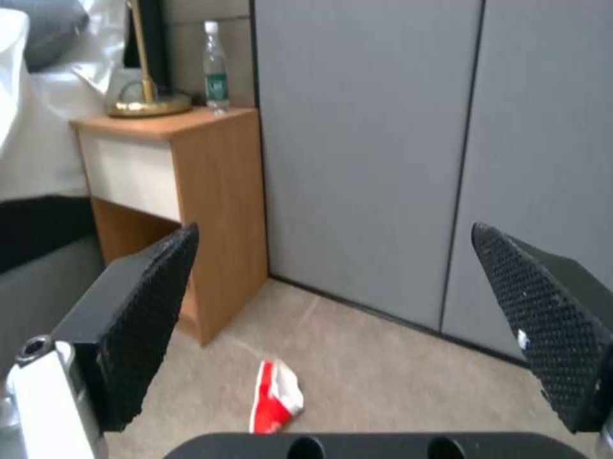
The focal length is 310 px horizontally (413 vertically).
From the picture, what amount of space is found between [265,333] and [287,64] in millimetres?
568

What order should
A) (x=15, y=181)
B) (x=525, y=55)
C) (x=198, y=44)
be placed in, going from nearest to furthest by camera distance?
(x=525, y=55), (x=15, y=181), (x=198, y=44)

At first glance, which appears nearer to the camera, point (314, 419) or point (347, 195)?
point (314, 419)

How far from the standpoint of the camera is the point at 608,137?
55.9 centimetres

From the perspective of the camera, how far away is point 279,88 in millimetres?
879

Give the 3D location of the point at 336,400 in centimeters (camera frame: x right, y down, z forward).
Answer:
(7.2, 29.6, 71.1)

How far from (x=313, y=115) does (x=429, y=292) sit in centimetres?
48.0

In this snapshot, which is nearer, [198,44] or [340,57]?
[340,57]

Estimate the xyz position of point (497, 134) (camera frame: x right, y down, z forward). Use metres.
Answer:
(0.405, -0.149, 0.646)

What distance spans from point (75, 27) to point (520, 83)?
3.572 ft

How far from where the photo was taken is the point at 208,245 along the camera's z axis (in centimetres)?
82.0

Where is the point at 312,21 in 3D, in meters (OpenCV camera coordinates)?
(0.018, -0.392, 0.777)

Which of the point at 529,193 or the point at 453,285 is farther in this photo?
the point at 453,285

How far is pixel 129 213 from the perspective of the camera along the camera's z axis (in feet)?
3.35

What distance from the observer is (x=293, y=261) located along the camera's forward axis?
104.1cm

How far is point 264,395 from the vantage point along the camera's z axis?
27.39 inches

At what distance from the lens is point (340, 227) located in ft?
2.99

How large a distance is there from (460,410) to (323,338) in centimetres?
35.7

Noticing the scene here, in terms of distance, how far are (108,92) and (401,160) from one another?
0.84 meters

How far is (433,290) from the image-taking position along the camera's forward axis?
2.714ft

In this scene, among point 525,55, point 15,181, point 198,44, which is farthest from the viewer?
point 198,44

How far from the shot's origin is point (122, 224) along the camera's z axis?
1.01 meters

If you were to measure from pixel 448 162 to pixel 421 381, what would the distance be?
15.67 inches
